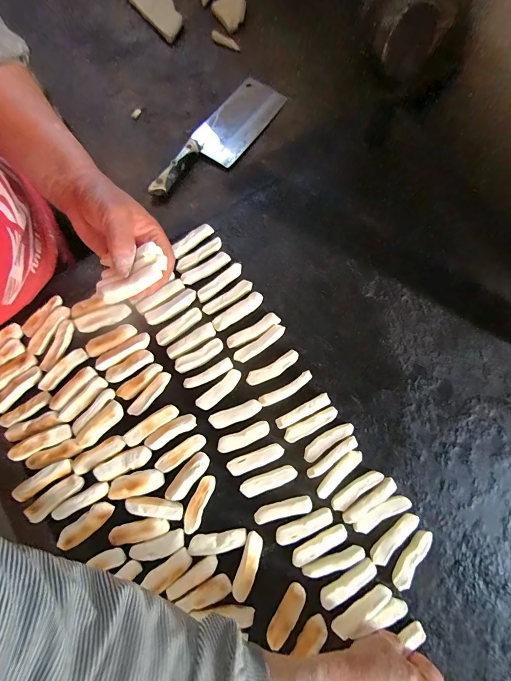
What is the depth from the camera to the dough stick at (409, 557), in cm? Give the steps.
Opposite edges: (428, 531), (397, 590)
Actual span across the view ~ 7.5 cm
Span in the image = sqrt((428 - 397)**2 + (590 - 531)**2) = 67 px
Focal length ~ 320 px
Depth = focal length * actual span / span in the image = 320 * 7.5 / 67 = 35.8 cm
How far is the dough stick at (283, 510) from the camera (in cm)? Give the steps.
Opposite edges: (254, 517), (312, 502)
Actual span across the view ~ 6.9 cm
Span in the image = sqrt((312 - 254)**2 + (517 - 502)**2) = 60 px
Depth = focal length * actual span / span in the image = 320 * 6.9 / 60 = 36.8 cm
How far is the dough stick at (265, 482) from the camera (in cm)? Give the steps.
Opposite edges: (239, 492), (296, 470)
Actual span across the view ~ 7.2 cm
Span in the image = sqrt((296 - 239)**2 + (492 - 470)**2) = 61 px
Depth = focal length * actual span / span in the image = 320 * 7.2 / 61 = 37.8 cm
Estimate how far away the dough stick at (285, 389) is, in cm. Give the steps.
Opposite edges: (261, 404), (312, 375)
Actual span across the view ~ 7.4 cm
Span in the image = sqrt((312 - 261)**2 + (404 - 375)**2) = 59 px
Depth = focal length * actual span / span in the image = 320 * 7.4 / 59 = 40.1 cm
